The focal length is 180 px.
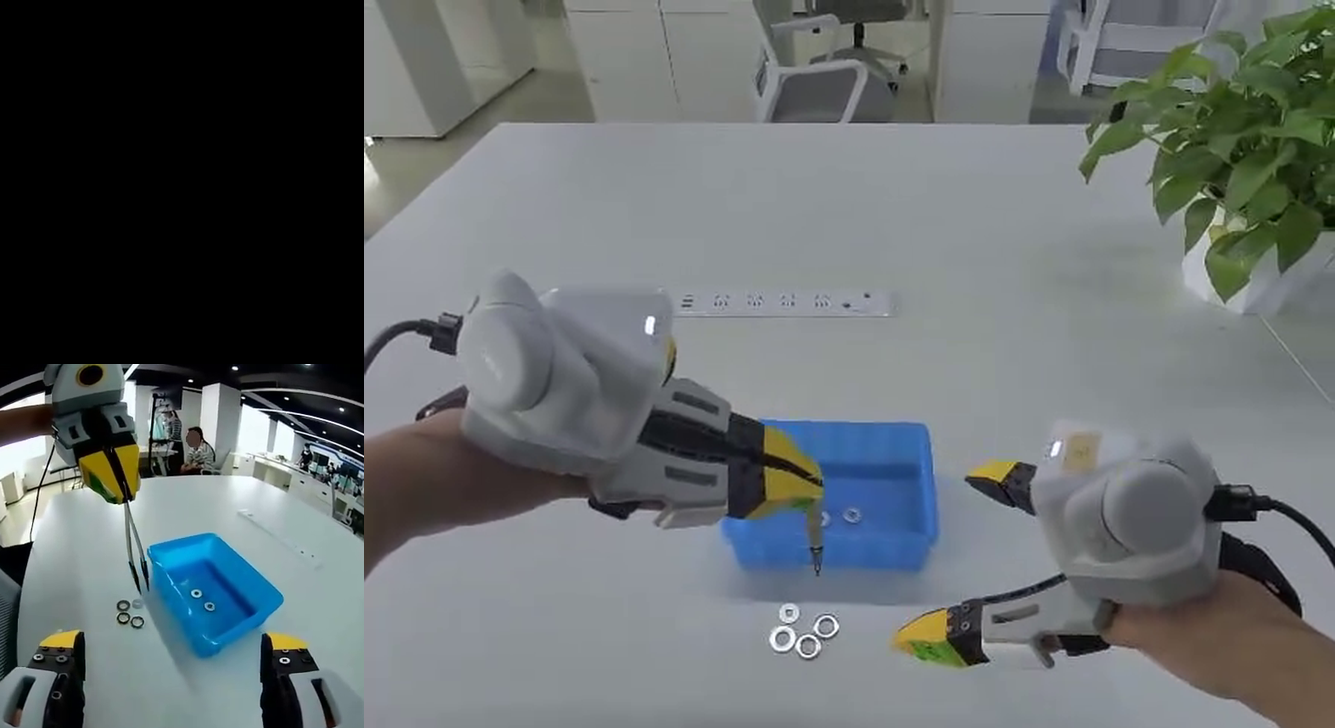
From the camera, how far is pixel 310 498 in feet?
6.414

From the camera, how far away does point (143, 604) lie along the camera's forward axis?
0.233 meters

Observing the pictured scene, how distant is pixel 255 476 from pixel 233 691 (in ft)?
11.004

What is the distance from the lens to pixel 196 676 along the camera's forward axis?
0.513 feet

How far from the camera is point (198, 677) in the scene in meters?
0.156

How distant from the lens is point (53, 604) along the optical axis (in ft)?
0.678

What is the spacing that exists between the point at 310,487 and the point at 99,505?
8.419 ft

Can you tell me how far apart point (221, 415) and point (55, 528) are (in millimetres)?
4335

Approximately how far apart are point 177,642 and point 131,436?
223 millimetres

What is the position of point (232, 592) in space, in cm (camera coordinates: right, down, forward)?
(7.8, 7.1, 26.0)

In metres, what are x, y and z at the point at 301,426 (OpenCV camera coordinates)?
(4.058, -4.079, 4.005)

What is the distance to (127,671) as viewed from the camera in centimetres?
15.3

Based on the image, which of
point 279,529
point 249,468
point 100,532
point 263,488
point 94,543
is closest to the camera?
point 94,543

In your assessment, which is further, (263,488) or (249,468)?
(249,468)

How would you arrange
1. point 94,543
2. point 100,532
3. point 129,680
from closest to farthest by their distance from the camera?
1. point 129,680
2. point 94,543
3. point 100,532

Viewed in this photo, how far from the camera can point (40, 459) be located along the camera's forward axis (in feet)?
9.117

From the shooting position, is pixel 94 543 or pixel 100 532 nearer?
pixel 94 543

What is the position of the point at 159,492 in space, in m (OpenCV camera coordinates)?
(-0.078, -0.193, 0.623)

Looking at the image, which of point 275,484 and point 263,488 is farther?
point 275,484

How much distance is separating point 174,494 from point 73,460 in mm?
513

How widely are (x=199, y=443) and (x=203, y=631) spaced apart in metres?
2.339

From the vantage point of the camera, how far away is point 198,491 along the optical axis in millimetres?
669

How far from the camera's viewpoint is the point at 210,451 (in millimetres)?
2103
